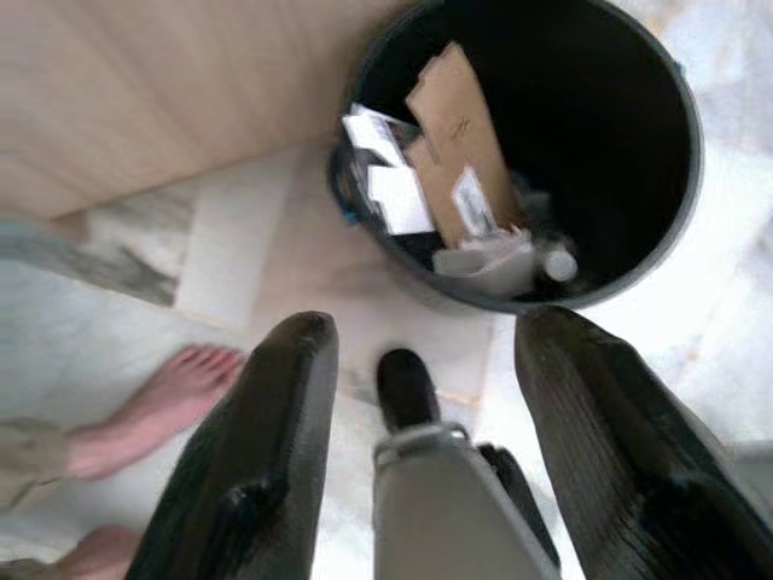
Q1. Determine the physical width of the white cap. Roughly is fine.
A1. ~38 millimeters

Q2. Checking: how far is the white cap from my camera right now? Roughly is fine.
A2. ~504 millimeters

